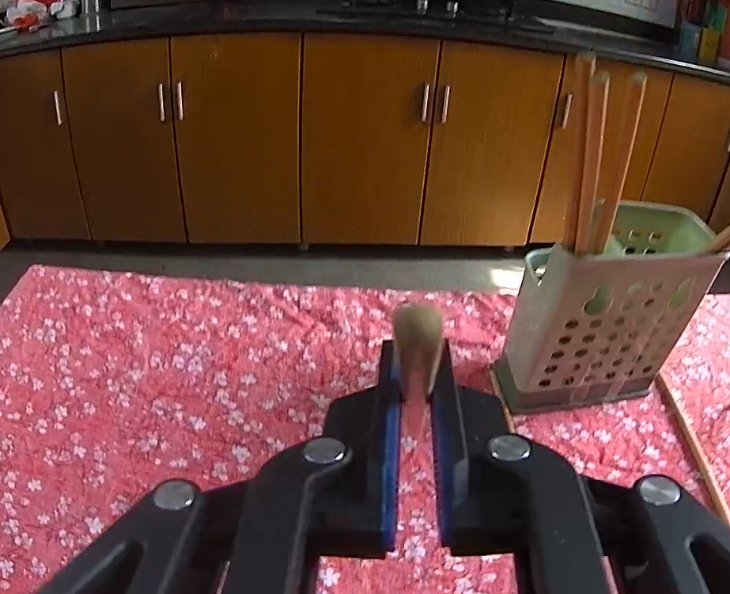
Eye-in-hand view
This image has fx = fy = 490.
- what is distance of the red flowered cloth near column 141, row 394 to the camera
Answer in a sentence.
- The estimated depth of the red flowered cloth near column 141, row 394 from the camera is 32.5 centimeters.
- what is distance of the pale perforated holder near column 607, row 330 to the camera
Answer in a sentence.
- The estimated depth of the pale perforated holder near column 607, row 330 from the camera is 28.4 centimeters.
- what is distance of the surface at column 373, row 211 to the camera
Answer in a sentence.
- The estimated depth of the surface at column 373, row 211 from the camera is 147.7 centimeters.
